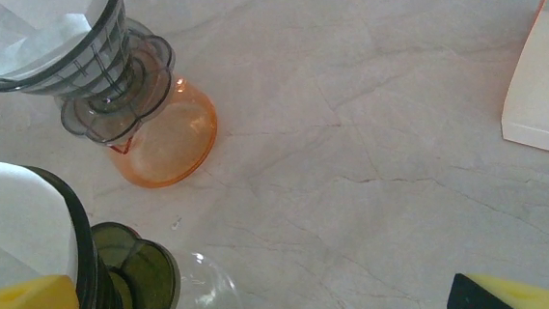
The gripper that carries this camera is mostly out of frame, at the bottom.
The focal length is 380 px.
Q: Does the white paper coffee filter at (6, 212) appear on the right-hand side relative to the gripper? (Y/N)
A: N
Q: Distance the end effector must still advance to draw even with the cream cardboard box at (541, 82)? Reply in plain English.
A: The axial distance from the jaws to the cream cardboard box at (541, 82) is 20.2 centimetres.
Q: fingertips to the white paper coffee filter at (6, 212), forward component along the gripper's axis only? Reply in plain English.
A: The remaining forward travel before the fingers are even with the white paper coffee filter at (6, 212) is 4.2 centimetres.
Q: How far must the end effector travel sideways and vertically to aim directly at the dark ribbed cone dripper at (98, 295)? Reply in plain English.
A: To aim the arm at the dark ribbed cone dripper at (98, 295), jog it 5.7 centimetres left and 3.2 centimetres down.
